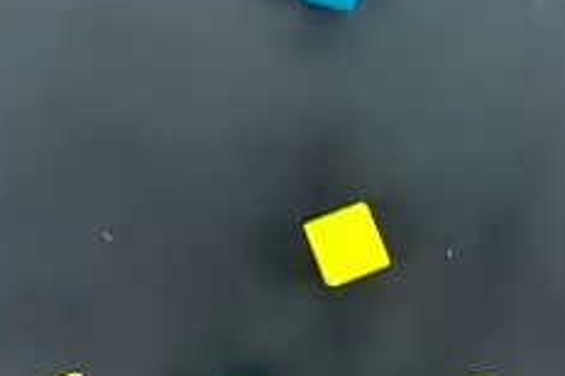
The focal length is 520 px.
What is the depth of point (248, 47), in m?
0.289
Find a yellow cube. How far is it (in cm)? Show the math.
Pixel: (343, 235)
Edges: (334, 213), (359, 277)
Span in the image = √((359 - 334)² + (277 - 213)²) = 69 px
Actual span ≈ 3.1 cm
Distance from the camera = focal length × actual span / span in the image = 520 × 3.1 / 69 = 23.4 cm
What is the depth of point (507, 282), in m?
0.236
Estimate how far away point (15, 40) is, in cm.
33.3
